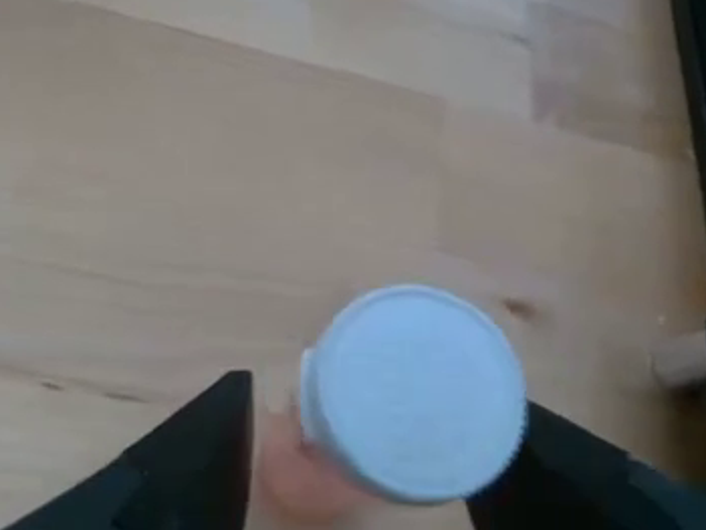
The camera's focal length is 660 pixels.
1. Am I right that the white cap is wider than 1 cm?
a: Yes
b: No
a: Yes
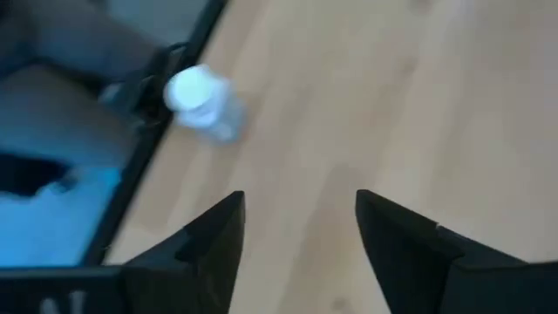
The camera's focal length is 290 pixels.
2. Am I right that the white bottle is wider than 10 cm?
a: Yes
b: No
b: No
